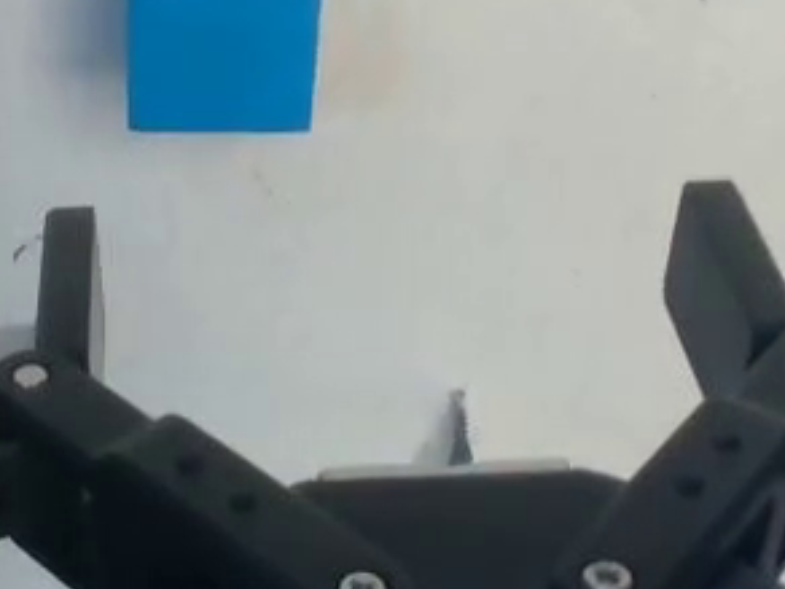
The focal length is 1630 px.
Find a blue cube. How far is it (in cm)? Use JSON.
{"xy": [224, 12], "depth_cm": 42.4}
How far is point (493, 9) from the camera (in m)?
0.477
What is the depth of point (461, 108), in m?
0.497
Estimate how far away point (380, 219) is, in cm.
52.1
